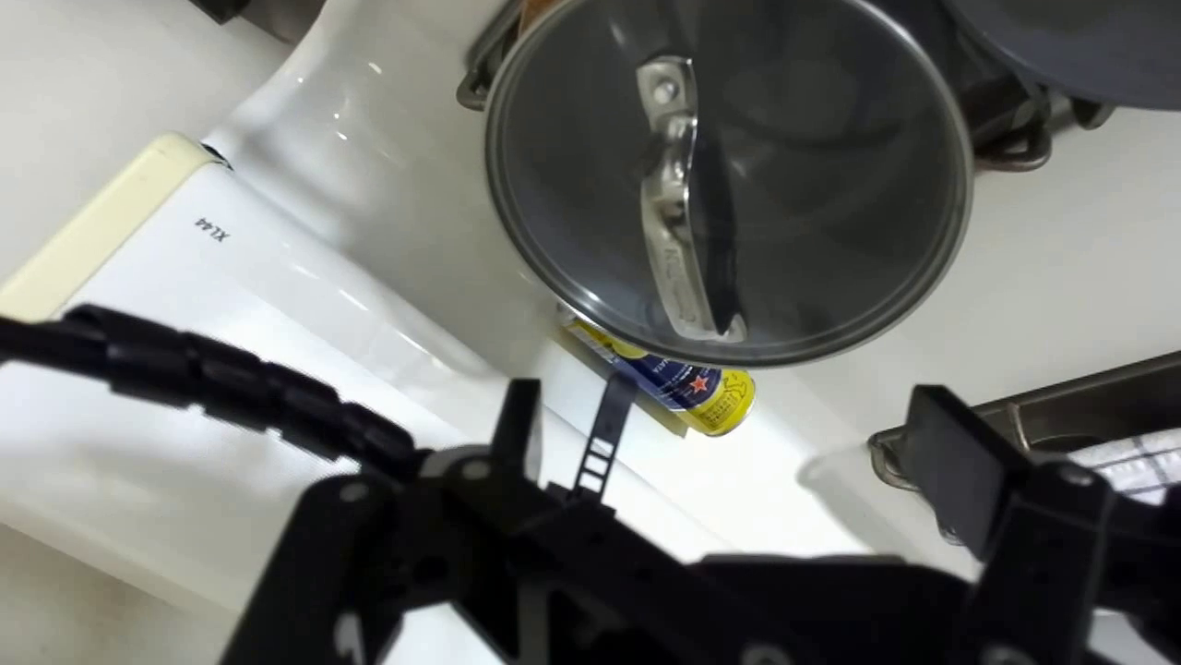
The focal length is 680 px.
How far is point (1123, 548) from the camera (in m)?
0.111
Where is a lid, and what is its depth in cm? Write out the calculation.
Pixel: (698, 236)
Edges: (490, 182), (970, 182)
Size in the image = 970 - 490 = 480 px
Real size ≈ 16.3 cm
Distance = focal length × real size / size in the image = 680 × 16.3 / 480 = 23.1 cm
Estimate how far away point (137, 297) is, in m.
0.288
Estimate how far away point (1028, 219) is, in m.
0.347
